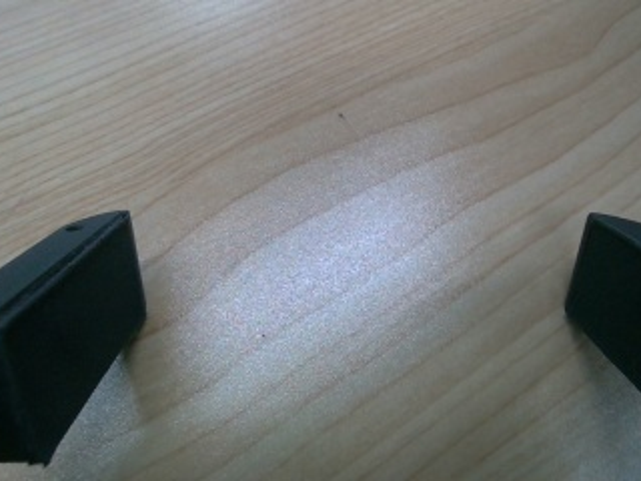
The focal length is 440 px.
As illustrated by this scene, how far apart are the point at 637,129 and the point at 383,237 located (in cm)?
7.7

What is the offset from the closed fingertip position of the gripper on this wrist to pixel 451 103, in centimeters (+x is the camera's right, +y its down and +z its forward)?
(2.3, -4.3, 0.4)

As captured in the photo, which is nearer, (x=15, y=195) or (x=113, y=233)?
(x=113, y=233)

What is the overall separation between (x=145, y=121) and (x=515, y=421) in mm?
112

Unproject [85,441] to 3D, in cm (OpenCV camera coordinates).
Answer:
(-4.6, 3.9, 8.5)

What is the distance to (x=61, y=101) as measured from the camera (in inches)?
4.53

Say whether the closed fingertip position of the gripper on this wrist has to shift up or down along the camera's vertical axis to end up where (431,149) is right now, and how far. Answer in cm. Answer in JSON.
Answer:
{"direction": "up", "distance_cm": 3.0}

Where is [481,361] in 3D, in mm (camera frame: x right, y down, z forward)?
(34, 26, 91)

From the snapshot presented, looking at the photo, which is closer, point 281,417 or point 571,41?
point 281,417

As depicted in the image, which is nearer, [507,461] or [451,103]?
[507,461]

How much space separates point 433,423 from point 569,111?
0.089 metres

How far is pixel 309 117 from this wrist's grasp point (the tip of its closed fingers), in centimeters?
4.2

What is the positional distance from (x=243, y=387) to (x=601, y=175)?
10.1cm

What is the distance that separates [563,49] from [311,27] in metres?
0.073

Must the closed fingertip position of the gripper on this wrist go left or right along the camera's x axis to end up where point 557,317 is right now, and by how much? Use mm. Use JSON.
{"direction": "right", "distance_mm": 40}

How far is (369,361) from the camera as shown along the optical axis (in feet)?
0.299

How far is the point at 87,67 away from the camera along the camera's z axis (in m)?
0.119

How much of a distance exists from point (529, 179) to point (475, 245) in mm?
24

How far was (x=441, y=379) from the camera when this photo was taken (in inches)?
3.53

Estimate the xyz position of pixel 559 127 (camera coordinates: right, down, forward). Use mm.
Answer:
(64, -30, 113)

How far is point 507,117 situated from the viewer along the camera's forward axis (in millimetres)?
114

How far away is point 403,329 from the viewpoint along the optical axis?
0.094m

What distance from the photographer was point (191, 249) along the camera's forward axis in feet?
0.328

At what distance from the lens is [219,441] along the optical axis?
85 millimetres

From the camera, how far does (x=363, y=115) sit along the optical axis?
11.4cm
